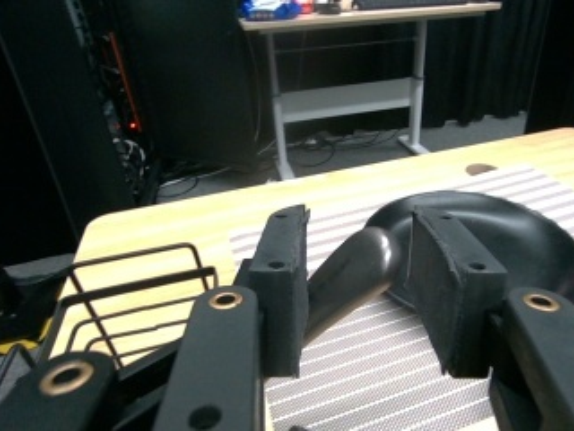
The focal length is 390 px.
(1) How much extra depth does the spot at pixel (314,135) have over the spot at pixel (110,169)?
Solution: 82 cm
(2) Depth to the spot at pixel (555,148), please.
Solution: 58 cm
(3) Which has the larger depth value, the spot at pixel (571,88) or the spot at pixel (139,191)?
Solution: the spot at pixel (139,191)
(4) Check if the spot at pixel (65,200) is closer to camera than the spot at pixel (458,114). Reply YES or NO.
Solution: YES
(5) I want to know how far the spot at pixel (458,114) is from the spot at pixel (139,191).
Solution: 187 cm
